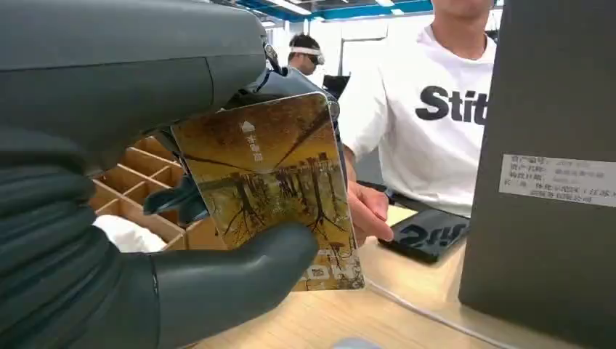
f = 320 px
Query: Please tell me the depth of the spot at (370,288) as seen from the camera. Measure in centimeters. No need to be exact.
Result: 33 cm
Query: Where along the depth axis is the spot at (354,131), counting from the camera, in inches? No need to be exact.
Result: 27 in
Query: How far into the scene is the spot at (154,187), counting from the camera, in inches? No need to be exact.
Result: 11 in
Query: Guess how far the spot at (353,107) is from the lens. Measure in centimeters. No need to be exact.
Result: 70 cm
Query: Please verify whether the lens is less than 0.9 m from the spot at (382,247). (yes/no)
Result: yes
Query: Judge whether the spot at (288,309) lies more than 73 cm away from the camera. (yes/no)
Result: no
